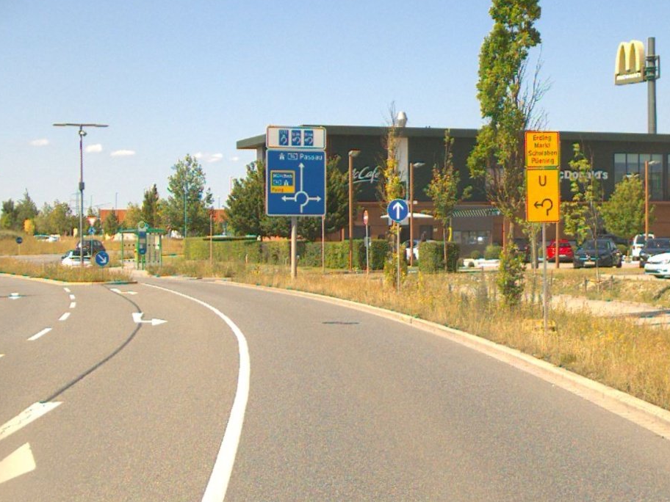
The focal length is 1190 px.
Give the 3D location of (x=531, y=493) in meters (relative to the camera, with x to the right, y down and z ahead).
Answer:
(1.22, 1.44, 7.37)

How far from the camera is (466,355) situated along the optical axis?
17.2 m

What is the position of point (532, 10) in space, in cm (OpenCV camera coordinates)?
(374, -434, 2225)

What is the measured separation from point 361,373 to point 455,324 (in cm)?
735

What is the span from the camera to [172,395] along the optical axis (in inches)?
485

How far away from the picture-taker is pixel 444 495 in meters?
7.35

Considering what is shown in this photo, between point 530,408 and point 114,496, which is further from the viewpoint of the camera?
point 530,408

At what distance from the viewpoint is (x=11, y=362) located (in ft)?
54.1

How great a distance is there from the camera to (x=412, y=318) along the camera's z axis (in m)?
24.9

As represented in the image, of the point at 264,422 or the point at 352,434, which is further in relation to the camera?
the point at 264,422

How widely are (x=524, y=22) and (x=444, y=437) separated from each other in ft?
46.7

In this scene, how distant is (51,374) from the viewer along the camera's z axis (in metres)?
14.7

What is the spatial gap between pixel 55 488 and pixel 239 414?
352cm

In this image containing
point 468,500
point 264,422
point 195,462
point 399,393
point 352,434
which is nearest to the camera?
point 468,500

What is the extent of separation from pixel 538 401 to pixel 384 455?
374cm

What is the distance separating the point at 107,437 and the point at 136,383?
12.6ft

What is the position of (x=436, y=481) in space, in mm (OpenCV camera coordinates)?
(672, 1446, 7793)

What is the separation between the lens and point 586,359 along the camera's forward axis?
14.5 metres

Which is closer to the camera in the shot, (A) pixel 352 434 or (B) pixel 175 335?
(A) pixel 352 434

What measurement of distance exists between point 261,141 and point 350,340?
1172 inches

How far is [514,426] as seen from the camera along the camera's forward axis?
1026 centimetres

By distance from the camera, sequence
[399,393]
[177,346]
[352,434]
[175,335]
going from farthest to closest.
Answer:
[175,335], [177,346], [399,393], [352,434]

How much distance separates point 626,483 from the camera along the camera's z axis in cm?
774
